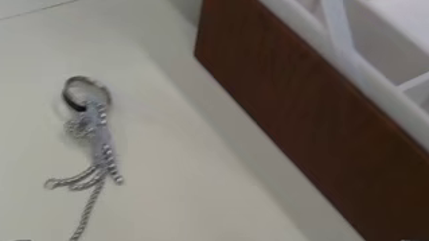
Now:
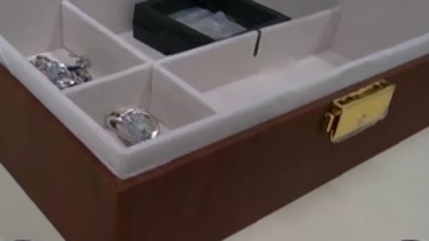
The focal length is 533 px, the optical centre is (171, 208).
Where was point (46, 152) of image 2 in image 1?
[406, 185]
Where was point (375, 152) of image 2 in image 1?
out of view
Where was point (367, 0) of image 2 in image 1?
out of view
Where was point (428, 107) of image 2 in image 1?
out of view
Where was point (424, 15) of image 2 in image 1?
out of view
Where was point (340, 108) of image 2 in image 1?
out of view
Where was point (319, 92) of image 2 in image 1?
out of view
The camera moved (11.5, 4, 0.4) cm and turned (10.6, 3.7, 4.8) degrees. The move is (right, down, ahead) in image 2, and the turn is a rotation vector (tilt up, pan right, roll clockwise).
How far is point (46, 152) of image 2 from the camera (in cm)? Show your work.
In image 1: (406, 185)
Lens distortion: small
Corrected for the turn = (406, 185) rotated by (-10.6, -3.7, -4.8) degrees = (369, 265)
Disparity in x = 369 - 46 = 323 px
Pixels from centre = 369 - 171 = 198 px
Depth = (focal length · move right - pixels from centre · move ahead) / disparity = (533 · 11.5 - 198 · 0.4) / 323 = (6129.5 - 79.2) / 323 = 6050.3 / 323 = 18.7 cm
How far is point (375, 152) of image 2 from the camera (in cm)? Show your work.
In image 1: out of view, so can't triangulate
Depth ≈ 26.1 cm
